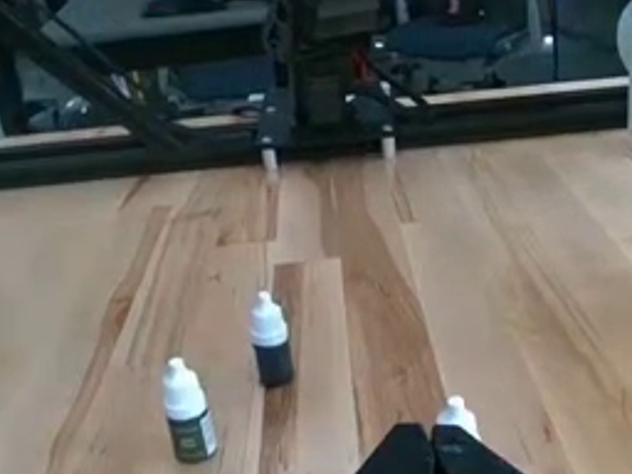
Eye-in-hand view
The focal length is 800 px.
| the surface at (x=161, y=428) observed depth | 38.0 centimeters |
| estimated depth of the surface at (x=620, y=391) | 36.6 centimeters |
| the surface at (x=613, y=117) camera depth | 74.4 centimeters |
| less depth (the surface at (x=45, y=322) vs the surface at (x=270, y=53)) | The surface at (x=45, y=322) |
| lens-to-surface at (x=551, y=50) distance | 286.8 centimeters |
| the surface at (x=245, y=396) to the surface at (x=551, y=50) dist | 271.7 centimeters |
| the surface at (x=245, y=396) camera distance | 39.9 centimeters |
